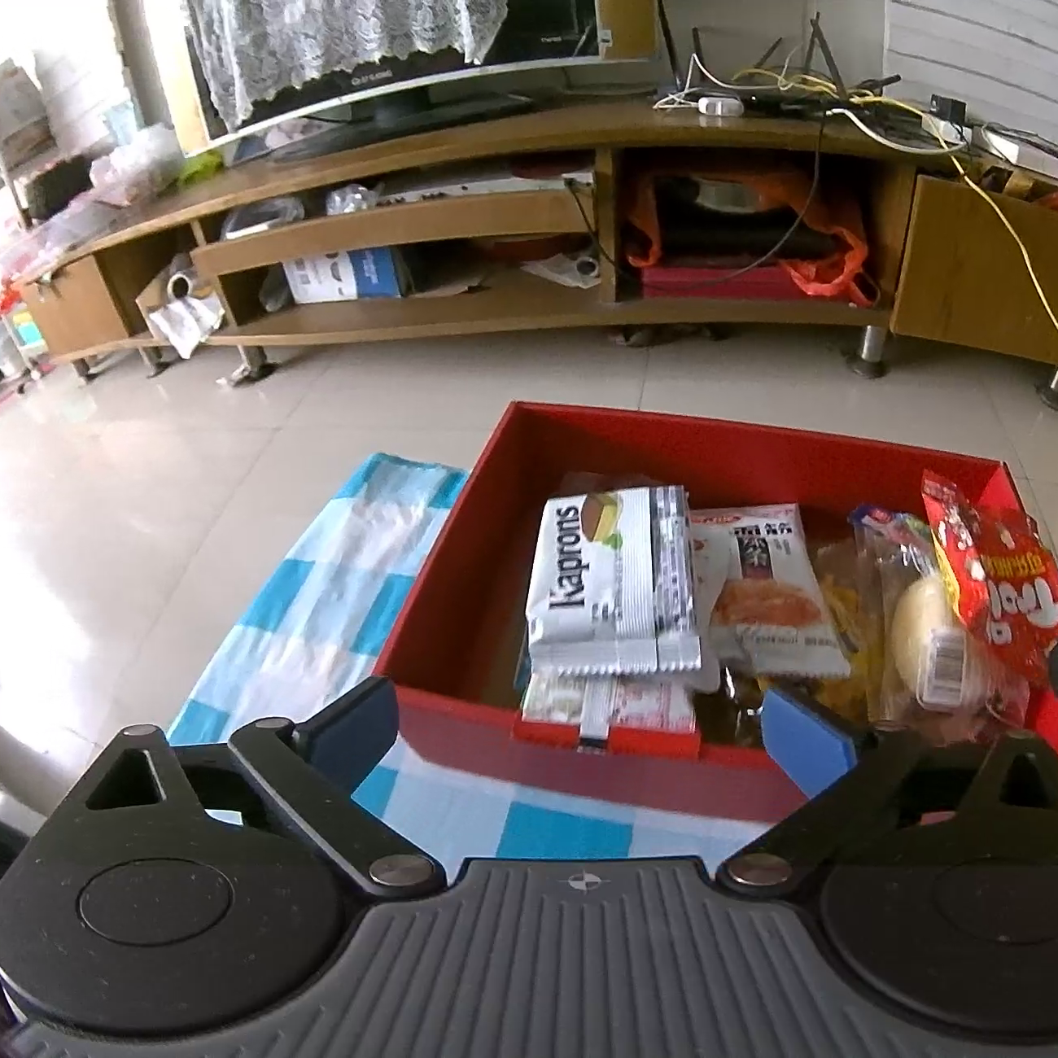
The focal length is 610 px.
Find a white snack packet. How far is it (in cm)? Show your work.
Pixel: (609, 604)
Endpoints: (530, 588), (693, 578)
Apparent size = √((693 − 530)² + (588 − 578)²) = 163 px
Physical size ≈ 5.8 cm
Depth = focal length × physical size / apparent size = 610 × 5.8 / 163 = 21.7 cm
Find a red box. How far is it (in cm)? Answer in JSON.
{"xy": [452, 652], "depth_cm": 26.8}
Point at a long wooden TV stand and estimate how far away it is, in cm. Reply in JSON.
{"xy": [944, 266], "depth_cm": 64.1}
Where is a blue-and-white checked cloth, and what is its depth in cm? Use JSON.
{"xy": [316, 626], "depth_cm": 32.4}
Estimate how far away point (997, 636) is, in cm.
19.0
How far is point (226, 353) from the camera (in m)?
1.145
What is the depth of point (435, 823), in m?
0.246
